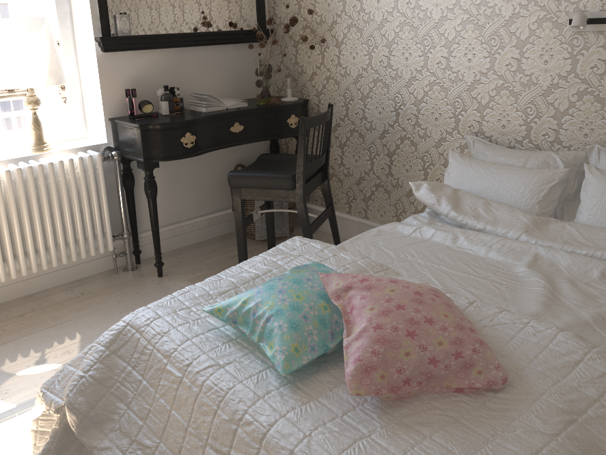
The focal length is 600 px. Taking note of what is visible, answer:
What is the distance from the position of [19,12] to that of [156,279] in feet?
5.00

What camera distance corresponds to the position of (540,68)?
8.02 feet

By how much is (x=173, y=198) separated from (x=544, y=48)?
7.10 ft

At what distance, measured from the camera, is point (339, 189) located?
3.58m

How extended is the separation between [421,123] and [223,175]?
4.37 feet

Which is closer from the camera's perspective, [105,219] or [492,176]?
[492,176]

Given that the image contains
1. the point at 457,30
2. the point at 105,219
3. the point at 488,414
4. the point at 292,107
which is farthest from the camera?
the point at 292,107

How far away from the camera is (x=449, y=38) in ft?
8.97

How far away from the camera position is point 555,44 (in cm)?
237

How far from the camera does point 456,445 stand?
1.14 metres

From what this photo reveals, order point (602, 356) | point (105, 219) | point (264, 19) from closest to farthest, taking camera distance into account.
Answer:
point (602, 356) < point (105, 219) < point (264, 19)

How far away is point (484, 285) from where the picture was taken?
183 centimetres

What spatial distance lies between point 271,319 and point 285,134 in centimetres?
213

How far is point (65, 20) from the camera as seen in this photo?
314 cm

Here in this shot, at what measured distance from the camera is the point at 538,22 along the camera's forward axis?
94.4 inches

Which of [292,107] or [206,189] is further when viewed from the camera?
[206,189]

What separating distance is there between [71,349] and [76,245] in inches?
27.4

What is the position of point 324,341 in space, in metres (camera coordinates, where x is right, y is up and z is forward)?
(0.05, -0.26, 1.42)

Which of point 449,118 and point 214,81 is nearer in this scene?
point 449,118

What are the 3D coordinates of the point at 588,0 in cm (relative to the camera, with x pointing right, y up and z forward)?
(110, 87, 222)

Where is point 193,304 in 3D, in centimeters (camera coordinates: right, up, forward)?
(-31, -22, 176)

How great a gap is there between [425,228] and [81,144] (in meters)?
1.94

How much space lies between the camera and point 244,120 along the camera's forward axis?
129 inches
